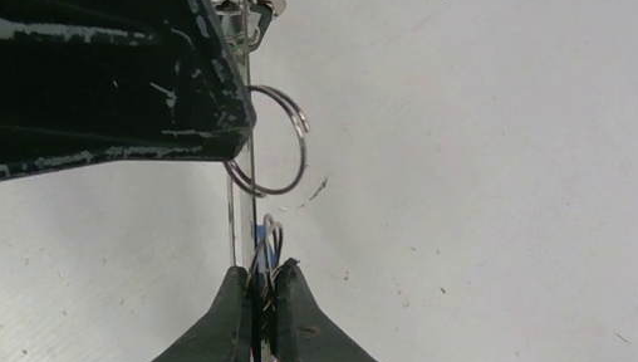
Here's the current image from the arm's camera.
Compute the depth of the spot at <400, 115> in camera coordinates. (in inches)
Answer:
~13.9 in
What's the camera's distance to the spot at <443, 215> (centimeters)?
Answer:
~35.2 cm
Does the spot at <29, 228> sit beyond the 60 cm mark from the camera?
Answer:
no
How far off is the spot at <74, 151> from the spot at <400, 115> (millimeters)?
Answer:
~289 mm
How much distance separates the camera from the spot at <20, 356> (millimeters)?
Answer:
~277 mm
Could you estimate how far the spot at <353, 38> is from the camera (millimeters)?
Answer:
~353 mm
